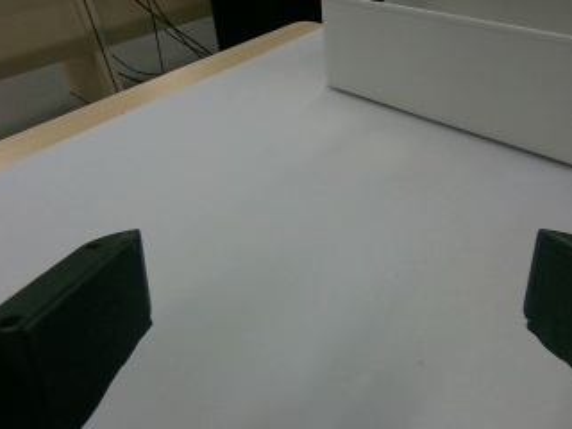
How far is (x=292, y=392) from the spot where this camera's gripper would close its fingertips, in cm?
10.7

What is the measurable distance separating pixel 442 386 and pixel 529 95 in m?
0.234

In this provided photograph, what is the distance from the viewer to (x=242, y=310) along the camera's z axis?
0.222 metres

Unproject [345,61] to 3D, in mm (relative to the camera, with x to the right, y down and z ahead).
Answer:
(60, -152, 383)

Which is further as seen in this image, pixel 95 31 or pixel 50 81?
pixel 50 81

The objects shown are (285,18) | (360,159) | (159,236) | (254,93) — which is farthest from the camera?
(285,18)

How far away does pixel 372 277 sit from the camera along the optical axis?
9.17 inches

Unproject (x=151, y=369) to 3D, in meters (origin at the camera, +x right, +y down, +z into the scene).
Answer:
(-0.068, 0.078, 0.198)

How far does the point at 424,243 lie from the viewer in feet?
0.825

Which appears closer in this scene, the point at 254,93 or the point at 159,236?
the point at 159,236

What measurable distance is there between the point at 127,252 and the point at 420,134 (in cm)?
32.3

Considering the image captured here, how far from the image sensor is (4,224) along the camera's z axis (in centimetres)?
28.5

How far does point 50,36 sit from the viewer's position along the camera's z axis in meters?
1.428

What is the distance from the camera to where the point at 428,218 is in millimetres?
269

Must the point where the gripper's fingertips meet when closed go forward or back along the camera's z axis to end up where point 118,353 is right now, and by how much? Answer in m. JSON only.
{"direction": "back", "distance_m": 0.037}

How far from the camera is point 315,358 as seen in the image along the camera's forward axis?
7.77 inches

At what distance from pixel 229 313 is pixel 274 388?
0.051m

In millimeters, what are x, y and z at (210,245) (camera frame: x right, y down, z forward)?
(-50, 21, 260)

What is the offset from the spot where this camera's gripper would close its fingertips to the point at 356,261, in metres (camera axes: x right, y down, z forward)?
(0.029, 0.022, 0.130)

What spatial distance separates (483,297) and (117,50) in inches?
79.18

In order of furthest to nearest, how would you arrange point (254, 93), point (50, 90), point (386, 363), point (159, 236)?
point (50, 90)
point (254, 93)
point (159, 236)
point (386, 363)

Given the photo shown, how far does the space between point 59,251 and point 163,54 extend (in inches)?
70.73

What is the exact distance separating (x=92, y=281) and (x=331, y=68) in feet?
1.244

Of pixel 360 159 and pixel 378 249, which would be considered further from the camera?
pixel 360 159

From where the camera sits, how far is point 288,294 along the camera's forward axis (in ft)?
0.746

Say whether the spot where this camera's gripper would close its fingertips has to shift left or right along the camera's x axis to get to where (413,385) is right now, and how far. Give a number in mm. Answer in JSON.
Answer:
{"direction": "right", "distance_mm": 47}

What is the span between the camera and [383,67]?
1.175 ft
